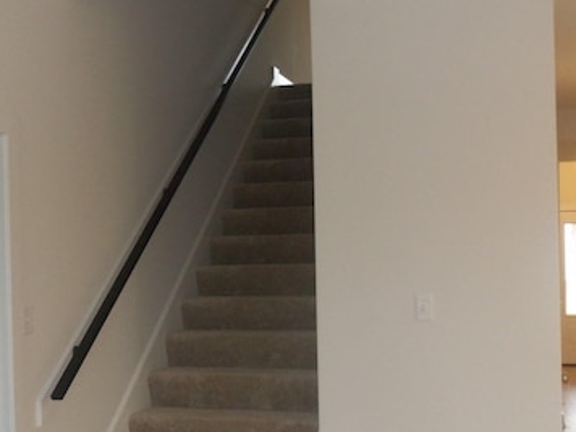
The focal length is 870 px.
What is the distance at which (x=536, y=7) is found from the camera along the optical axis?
3481 millimetres

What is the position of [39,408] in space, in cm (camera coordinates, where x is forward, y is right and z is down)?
(337, -99, 76)

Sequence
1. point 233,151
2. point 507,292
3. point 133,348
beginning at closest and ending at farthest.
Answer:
point 507,292
point 133,348
point 233,151

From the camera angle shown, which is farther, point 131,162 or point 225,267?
point 225,267

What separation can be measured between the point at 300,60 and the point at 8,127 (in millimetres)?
5295

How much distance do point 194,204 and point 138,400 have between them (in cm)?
140

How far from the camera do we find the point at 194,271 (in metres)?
5.15

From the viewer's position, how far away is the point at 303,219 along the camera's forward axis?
5523mm

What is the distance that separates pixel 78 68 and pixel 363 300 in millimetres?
1589

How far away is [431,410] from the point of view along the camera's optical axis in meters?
3.52

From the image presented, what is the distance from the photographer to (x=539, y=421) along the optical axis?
343 cm

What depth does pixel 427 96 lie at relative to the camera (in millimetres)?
3583

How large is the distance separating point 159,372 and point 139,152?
113cm

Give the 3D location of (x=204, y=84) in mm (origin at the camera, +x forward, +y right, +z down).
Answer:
(5426, -518, -809)

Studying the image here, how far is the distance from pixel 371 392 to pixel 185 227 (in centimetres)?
188

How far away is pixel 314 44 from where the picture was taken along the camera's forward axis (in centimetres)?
370

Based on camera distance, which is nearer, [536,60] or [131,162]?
[536,60]

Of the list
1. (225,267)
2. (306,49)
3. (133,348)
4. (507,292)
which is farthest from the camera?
(306,49)

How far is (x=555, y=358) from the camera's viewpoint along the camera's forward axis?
341 cm

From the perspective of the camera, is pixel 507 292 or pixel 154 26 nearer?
pixel 507 292

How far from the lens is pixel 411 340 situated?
3556 mm

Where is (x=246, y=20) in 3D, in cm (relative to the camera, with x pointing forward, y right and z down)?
(643, -30, -142)

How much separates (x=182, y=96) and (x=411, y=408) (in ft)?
7.75
